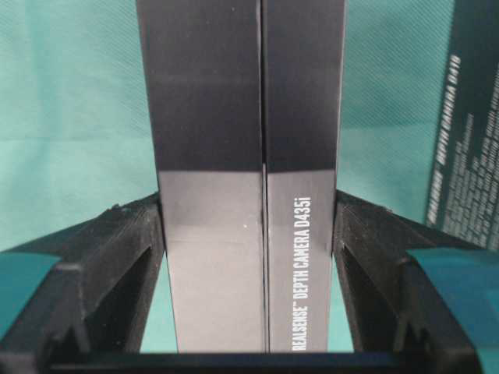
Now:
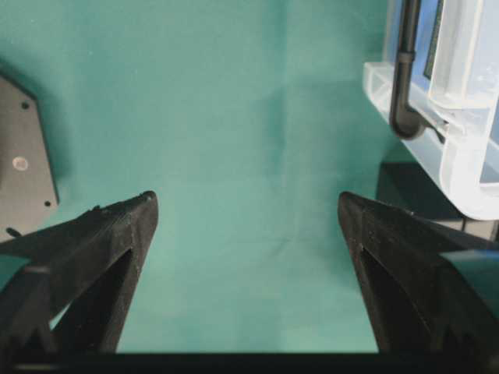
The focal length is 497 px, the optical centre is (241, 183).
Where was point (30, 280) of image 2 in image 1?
on the gripper
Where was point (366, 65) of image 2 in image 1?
out of view
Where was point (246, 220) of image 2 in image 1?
out of view
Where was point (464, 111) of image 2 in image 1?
out of view
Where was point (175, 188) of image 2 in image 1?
out of view
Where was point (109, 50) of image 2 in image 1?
out of view
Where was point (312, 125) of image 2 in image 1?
out of view
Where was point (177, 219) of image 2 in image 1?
out of view
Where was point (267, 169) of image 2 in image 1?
out of view
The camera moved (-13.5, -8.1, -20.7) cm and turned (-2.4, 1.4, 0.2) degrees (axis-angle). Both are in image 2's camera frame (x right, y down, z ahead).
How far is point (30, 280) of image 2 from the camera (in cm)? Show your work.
Same point in image 1: it moves with the camera, so can't triangulate
Estimated depth ~ 9.1 cm
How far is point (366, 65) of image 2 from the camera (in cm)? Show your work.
Same point in image 1: out of view, so can't triangulate
Estimated depth ~ 36.0 cm
